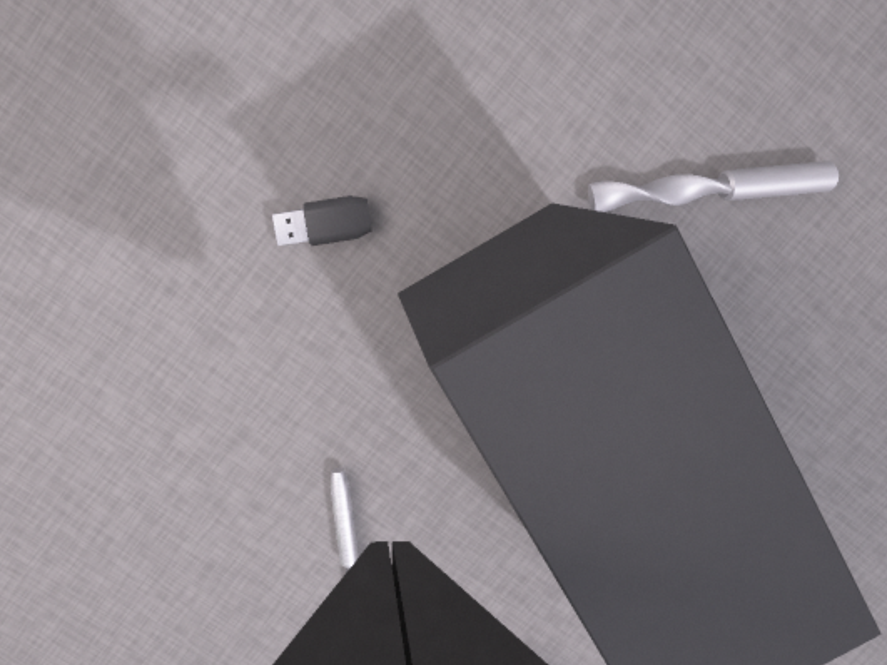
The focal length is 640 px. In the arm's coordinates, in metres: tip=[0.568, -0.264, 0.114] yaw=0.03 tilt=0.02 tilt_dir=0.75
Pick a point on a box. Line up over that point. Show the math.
Box: at (637, 446)
Where the gripper would land: (371, 407)
Offset right in the picture ≈ 0.063 m
Offset up in the picture ≈ 0.026 m (measured parallel to the ground, though from here the point appears below the landing spot)
Picture right, in the arm's axes = (cos(yaw), sin(yaw)) = (cos(0.03), sin(0.03)) = (1.000, 0.030)
Picture up, in the arm's axes = (-sin(yaw), cos(yaw)) = (-0.030, 1.000)
Move = offset right * picture right + offset up * picture up = 0.063 * (1.000, 0.030) + 0.026 * (-0.030, 1.000) = (0.062, 0.028) m
Goal = tip + move = (0.568, -0.264) + (0.062, 0.028) = (0.630, -0.236) m
Length of the move = sqrt(0.062^2 + 0.028^2) = 0.068 m
Lined up before the move (within 0.02 m)? 0.068 >= 0.02, so no
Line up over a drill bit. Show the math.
Drill bit: at (722, 186)
Where the gripper would land: (371, 407)
Offset right in the picture ≈ 0.129 m
Offset up in the picture ≈ 0.089 m
Picture right, in the arm's axes = (cos(yaw), sin(yaw)) = (cos(0.03), sin(0.03)) = (1.000, 0.030)
Picture up, in the arm's axes = (-sin(yaw), cos(yaw)) = (-0.030, 1.000)
Move = offset right * picture right + offset up * picture up = 0.129 * (1.000, 0.030) + 0.089 * (-0.030, 1.000) = (0.126, 0.093) m
Goal = tip + move = (0.568, -0.264) + (0.126, 0.093) = (0.694, -0.171) m
Length of the move = sqrt(0.126^2 + 0.093^2) = 0.157 m
Lined up before the move (within 0.02 m)? 0.157 >= 0.02, so no
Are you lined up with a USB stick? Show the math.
USB stick: at (324, 221)
Where the gripper would land: (371, 407)
Offset right in the picture ≈ -0.018 m
Offset up in the picture ≈ 0.076 m
Picture right, in the arm's axes = (cos(yaw), sin(yaw)) = (cos(0.03), sin(0.03)) = (1.000, 0.030)
Picture up, in the arm's axes = (-sin(yaw), cos(yaw)) = (-0.030, 1.000)
Move = offset right * picture right + offset up * picture up = -0.018 * (1.000, 0.030) + 0.076 * (-0.030, 1.000) = (-0.020, 0.075) m
Goal = tip + move = (0.568, -0.264) + (-0.020, 0.075) = (0.548, -0.189) m
Length of the move = sqrt((-0.020)^2 + 0.075^2) = 0.078 m
Lined up (within 0.02 m)? 0.078 >= 0.02, so no
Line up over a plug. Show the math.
Plug: at (343, 518)
Where the gripper would land: (371, 407)
Offset right in the picture ≈ -0.011 m
Offset up in the picture ≈ -0.044 m
Picture right, in the arm's axes = (cos(yaw), sin(yaw)) = (cos(0.03), sin(0.03)) = (1.000, 0.030)
Picture up, in the arm's axes = (-sin(yaw), cos(yaw)) = (-0.030, 1.000)
Move = offset right * picture right + offset up * picture up = -0.011 * (1.000, 0.030) + (-0.044) * (-0.030, 1.000) = (-0.010, -0.044) m
Goal = tip + move = (0.568, -0.264) + (-0.010, -0.044) = (0.558, -0.308) m
Length of the move = sqrt((-0.010)^2 + (-0.044)^2) = 0.045 m
Lined up before the move (within 0.02 m)? 0.045 >= 0.02, so no
